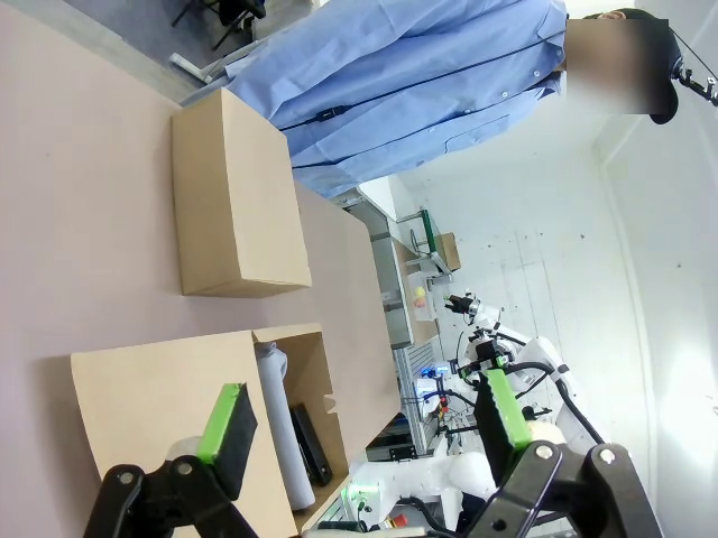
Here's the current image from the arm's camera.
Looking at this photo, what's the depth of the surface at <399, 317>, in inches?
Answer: 93.7 in or so.
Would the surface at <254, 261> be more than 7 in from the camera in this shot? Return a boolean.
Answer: True
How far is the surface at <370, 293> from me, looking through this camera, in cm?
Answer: That's 113.5 cm.
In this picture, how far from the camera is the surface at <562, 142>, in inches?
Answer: Approximately 135.2 in.
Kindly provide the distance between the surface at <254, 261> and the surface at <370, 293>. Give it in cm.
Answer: Straight line: 72.2 cm.
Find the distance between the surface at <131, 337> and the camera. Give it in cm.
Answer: Depth: 34.7 cm.
